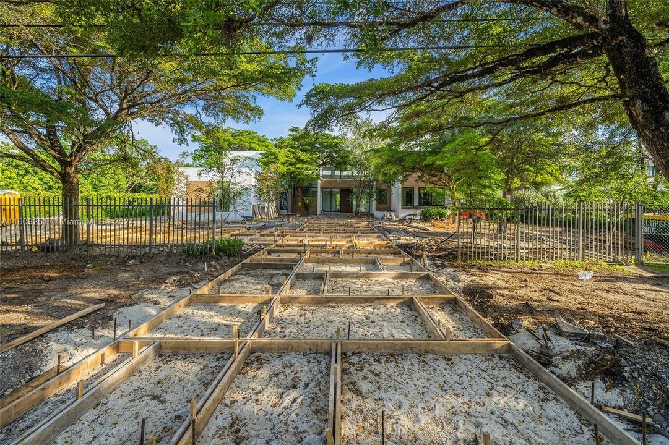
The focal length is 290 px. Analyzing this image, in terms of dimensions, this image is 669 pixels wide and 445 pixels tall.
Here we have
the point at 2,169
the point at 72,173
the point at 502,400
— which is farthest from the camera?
the point at 2,169

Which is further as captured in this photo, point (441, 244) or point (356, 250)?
point (441, 244)

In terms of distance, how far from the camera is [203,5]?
316 cm

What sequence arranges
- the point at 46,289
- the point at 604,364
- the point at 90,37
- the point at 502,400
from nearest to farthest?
the point at 502,400
the point at 604,364
the point at 46,289
the point at 90,37

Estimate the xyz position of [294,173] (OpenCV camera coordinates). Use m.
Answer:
(-3.77, -4.63, 27.34)

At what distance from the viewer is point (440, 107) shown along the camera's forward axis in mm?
7344

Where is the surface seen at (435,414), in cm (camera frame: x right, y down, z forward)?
(85, 161, 241)

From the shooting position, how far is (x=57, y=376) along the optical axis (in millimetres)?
2621

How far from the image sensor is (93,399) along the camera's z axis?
95.8 inches

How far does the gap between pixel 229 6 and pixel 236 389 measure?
179 inches

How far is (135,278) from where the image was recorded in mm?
6855

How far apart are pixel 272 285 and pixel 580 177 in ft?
46.0

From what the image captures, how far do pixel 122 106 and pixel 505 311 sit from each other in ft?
39.2

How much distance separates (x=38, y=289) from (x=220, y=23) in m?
6.40

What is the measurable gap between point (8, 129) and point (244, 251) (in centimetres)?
661

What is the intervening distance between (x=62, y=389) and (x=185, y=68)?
7574 millimetres

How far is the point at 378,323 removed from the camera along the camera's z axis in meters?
4.24

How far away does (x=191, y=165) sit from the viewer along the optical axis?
26.2 m

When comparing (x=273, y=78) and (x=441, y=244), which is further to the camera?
(x=441, y=244)

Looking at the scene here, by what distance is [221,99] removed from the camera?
33.0ft

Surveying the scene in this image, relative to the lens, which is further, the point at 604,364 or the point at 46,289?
the point at 46,289

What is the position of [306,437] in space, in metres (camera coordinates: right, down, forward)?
(-0.21, 1.61, 2.14)

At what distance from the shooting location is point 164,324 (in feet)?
13.4
